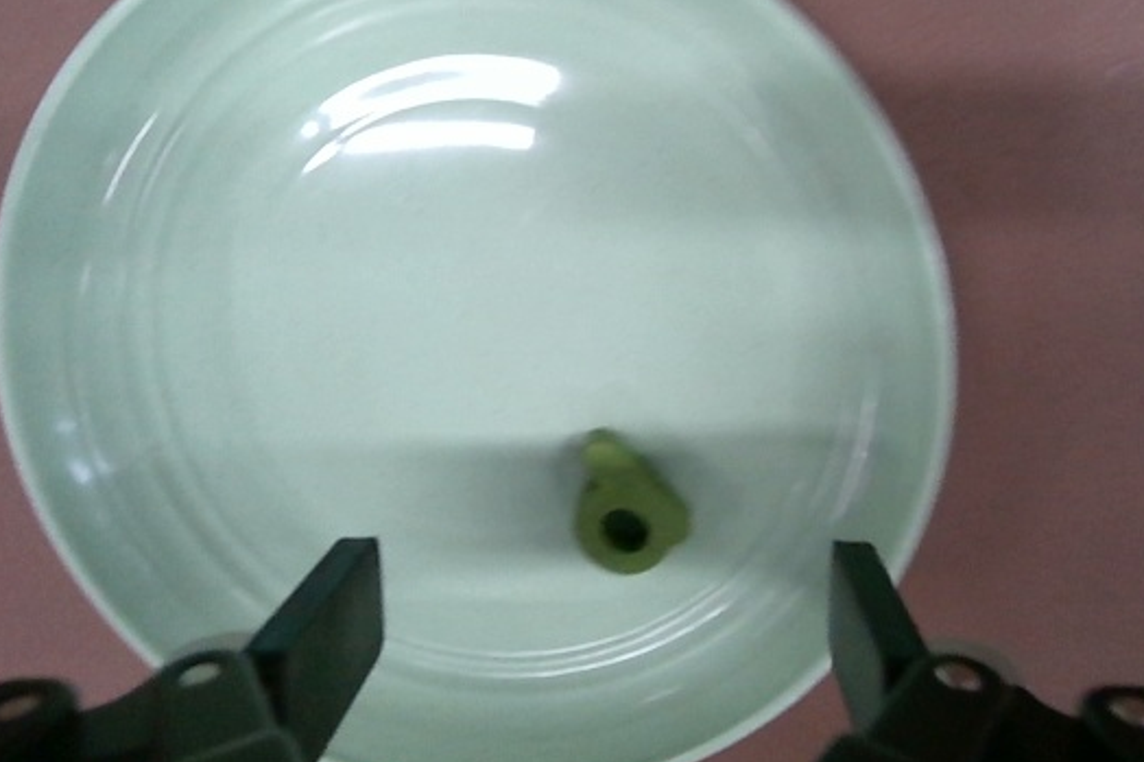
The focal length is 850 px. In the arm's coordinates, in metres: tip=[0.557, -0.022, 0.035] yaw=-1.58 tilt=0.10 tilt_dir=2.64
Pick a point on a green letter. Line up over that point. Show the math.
Green letter: at (623, 509)
Spot straight below the gripper: (619, 519)
Error right in the picture ~ 0.000 m
Error up in the picture ~ 0.001 m
Picture right, in the arm's axes = (cos(yaw), sin(yaw)) = (cos(-1.58), sin(-1.58)) = (-0.009, -1.000)
Picture up, in the arm's axes = (-sin(yaw), cos(yaw)) = (1.000, -0.009)
Move = error right * picture right + error up * picture up = 0.000 * (-0.009, -1.000) + 0.001 * (1.000, -0.009) = (0.001, 0.000) m
Target = tip + move = (0.557, -0.022) + (0.001, 0.000) = (0.558, -0.022) m
Distance to move = sqrt(0.001**2 + 0.000**2) = 0.001 m
Lined up before moving (within 0.02 m)? 0.001 < 0.02, so yes
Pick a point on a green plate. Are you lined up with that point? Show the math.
Green plate: at (215, 180)
Spot straight below the gripper: (619, 519)
Error right in the picture ~ -0.089 m
Error up in the picture ~ 0.081 m
Picture right, in the arm's axes = (cos(yaw), sin(yaw)) = (cos(-1.58), sin(-1.58)) = (-0.009, -1.000)
Picture up, in the arm's axes = (-sin(yaw), cos(yaw)) = (1.000, -0.009)
Move = error right * picture right + error up * picture up = -0.089 * (-0.009, -1.000) + 0.081 * (1.000, -0.009) = (0.082, 0.088) m
Target = tip + move = (0.557, -0.022) + (0.082, 0.088) = (0.639, 0.066) m
Distance to move = sqrt(0.082**2 + 0.088**2) = 0.120 m
Lined up (within 0.02 m)? 0.120 >= 0.02, so no
